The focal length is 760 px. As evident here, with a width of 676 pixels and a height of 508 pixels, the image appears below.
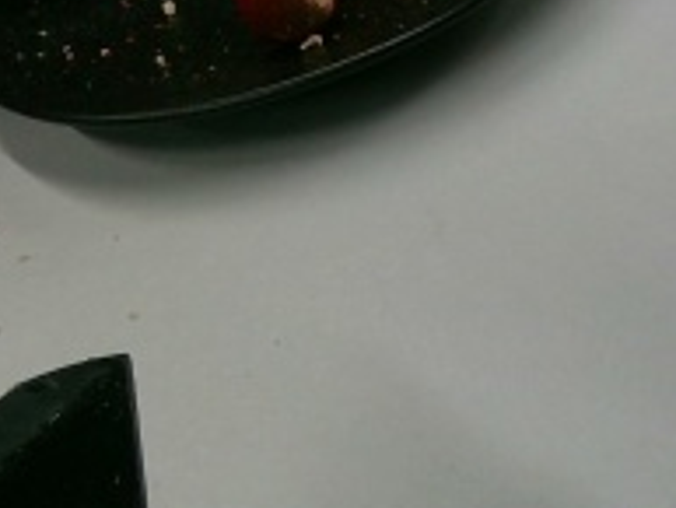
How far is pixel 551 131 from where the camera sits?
0.576 ft

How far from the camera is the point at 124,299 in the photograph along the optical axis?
0.600ft

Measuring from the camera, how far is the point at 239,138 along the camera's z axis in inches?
8.34

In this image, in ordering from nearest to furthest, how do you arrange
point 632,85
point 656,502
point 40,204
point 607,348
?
point 656,502, point 607,348, point 632,85, point 40,204

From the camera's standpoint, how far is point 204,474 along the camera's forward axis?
144 mm

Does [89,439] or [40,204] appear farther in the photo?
[40,204]

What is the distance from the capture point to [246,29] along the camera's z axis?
22.4 cm

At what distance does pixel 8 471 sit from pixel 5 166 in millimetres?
187

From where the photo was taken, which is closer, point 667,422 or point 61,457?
point 61,457

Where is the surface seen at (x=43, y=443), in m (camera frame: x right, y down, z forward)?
(-0.027, 0.018, 0.075)

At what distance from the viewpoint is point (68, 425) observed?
0.259 feet

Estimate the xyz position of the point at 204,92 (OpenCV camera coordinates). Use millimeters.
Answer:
(-31, -38, 189)

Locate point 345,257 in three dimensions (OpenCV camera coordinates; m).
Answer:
(0.002, 0.001, 0.169)

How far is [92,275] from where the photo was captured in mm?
193

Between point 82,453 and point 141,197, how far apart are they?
13.4 centimetres

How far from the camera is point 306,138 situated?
20.3 centimetres

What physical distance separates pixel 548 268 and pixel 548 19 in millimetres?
88

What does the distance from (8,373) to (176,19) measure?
0.390 ft

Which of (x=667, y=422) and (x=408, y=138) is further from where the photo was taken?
(x=408, y=138)

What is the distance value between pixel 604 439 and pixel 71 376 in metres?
0.083

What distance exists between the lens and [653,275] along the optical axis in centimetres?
14.0

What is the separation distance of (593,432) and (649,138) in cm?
7.4

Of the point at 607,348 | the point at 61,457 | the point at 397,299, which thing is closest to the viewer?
the point at 61,457
